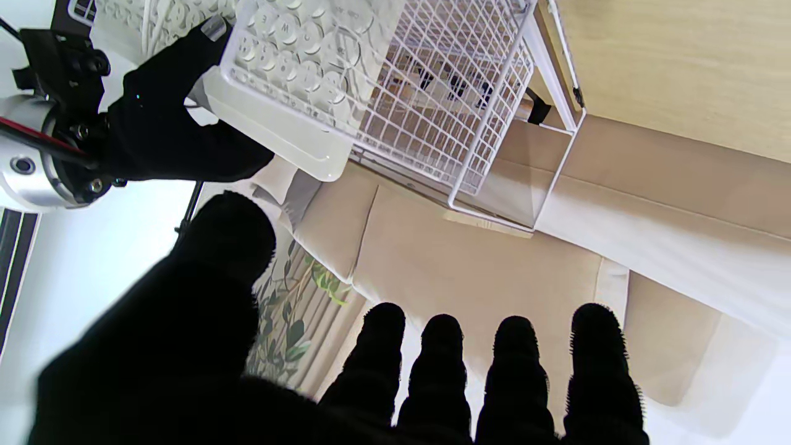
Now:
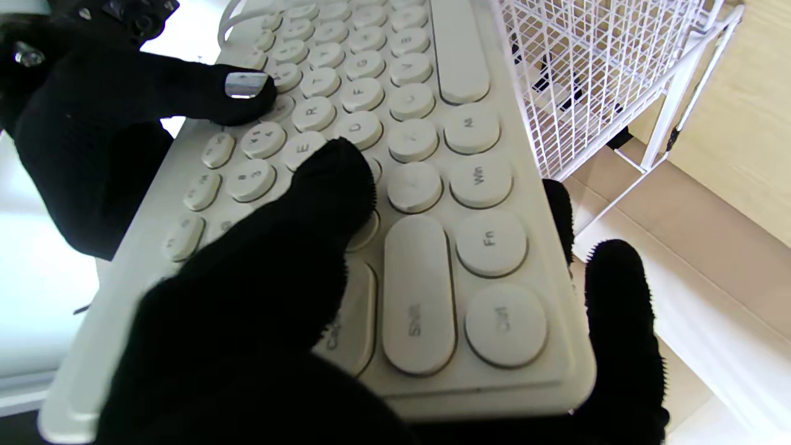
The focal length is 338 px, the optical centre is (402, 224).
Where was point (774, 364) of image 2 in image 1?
[773, 263]
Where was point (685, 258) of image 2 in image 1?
[644, 195]
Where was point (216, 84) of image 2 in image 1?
moved
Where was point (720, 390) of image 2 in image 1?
[735, 310]
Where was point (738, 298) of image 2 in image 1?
[711, 214]
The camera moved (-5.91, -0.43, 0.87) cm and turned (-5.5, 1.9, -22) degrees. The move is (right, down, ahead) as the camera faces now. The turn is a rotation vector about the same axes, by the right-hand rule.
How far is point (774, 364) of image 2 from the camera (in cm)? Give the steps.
Match in image 1: (773, 263)
Lens distortion: too large to triangulate
Depth by eye ~ 33.0 cm
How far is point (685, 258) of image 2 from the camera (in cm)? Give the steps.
Match in image 1: (644, 195)
Lens distortion: small
Without the rotation = (644, 195) rotated by (5.5, -1.9, 22) degrees = (627, 253)
Parallax in x = 627 - 685 = -58 px
Pixels from centre = 627 - 402 = 225 px
Depth = (focal length * move right - pixels from centre * move ahead) / parallax = (338 * (-5.91) - 225 * 0.87) / (-58) = (-1997.58 - 195.75) / (-58) = -2193.33 / (-58) = 37.8 cm
